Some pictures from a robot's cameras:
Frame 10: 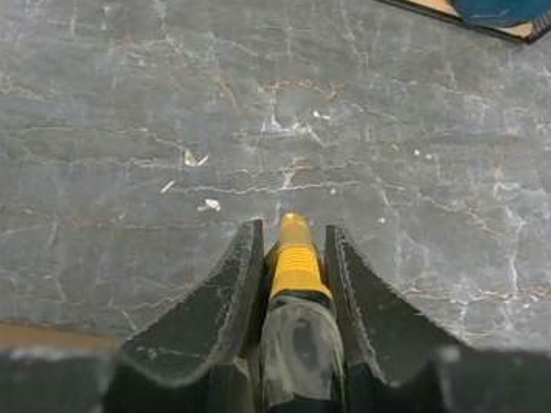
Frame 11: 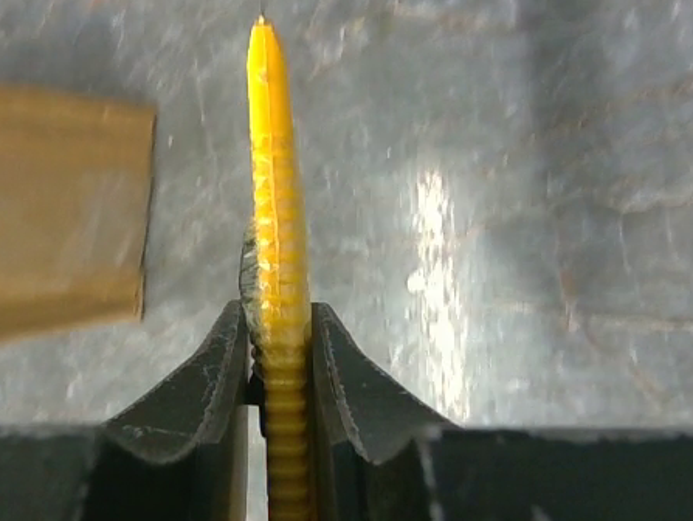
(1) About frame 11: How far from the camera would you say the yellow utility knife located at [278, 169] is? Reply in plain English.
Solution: The z-distance from the camera to the yellow utility knife located at [278, 169] is 124 mm.
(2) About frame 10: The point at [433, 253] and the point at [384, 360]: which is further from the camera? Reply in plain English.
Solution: Checking the point at [433, 253] against the point at [384, 360], the farther from the camera turns out to be the point at [433, 253].
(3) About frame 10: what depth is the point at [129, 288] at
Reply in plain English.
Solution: Seen from the camera, the point at [129, 288] lies at a depth of 286 mm.
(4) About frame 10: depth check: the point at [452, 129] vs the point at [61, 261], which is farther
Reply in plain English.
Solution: Of the two, the point at [452, 129] and the point at [61, 261], the farther is the point at [452, 129].
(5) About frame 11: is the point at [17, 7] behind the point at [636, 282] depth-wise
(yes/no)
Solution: yes
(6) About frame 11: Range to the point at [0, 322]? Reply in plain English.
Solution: From the lens, the point at [0, 322] is about 240 mm away.
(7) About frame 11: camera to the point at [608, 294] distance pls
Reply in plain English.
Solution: The picture puts the point at [608, 294] at a depth of 207 mm.
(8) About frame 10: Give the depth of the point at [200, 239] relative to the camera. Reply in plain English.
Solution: The picture puts the point at [200, 239] at a depth of 297 mm.
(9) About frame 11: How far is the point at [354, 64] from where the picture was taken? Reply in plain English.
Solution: Seen from the camera, the point at [354, 64] lies at a depth of 235 mm.
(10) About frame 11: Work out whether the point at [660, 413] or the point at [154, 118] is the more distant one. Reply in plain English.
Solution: Seen from the camera, of the point at [660, 413] and the point at [154, 118] the further one is the point at [154, 118].
